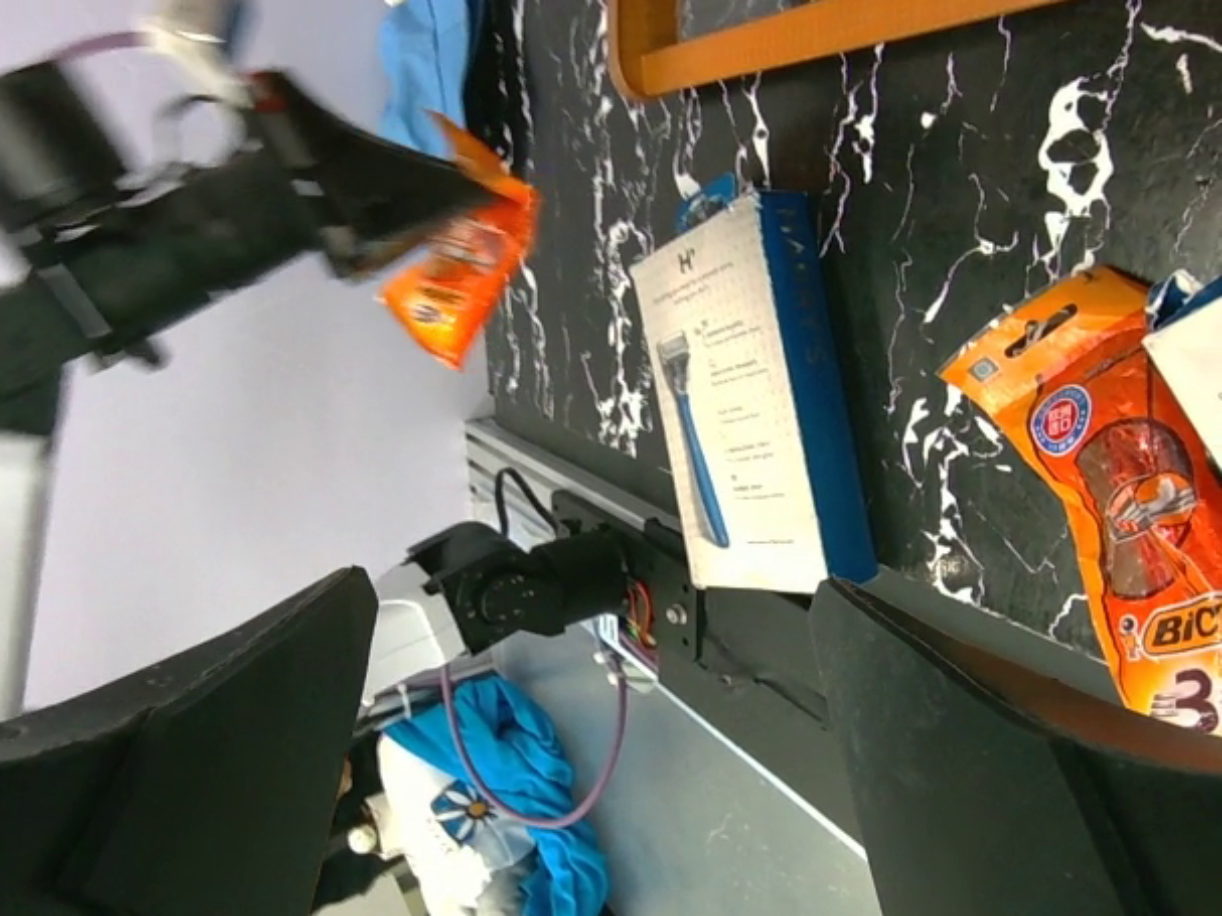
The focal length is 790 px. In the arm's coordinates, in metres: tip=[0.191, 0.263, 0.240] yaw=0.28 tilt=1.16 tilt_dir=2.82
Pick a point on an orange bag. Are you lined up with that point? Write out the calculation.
Orange bag: pixel (1061, 373)
Where the gripper would land if lowered vertically: (1153, 454)
Offset right in the image: about -0.041 m
Offset up in the image: about 0.017 m
Image right, in the arm's axes = (cos(yaw), sin(yaw)) = (cos(0.28), sin(0.28)) = (0.961, 0.276)
Image up, in the arm's axes = (-sin(yaw), cos(yaw)) = (-0.276, 0.961)
Move = offset right * image right + offset up * image up = -0.041 * (0.961, 0.276) + 0.017 * (-0.276, 0.961) = (-0.044, 0.005) m
Target = tip + move = (0.191, 0.263) + (-0.044, 0.005) = (0.147, 0.268) m
Length of the move = sqrt((-0.044)^2 + 0.005^2) = 0.044 m
Lined up (within 0.02 m)? 0.044 >= 0.02, so no
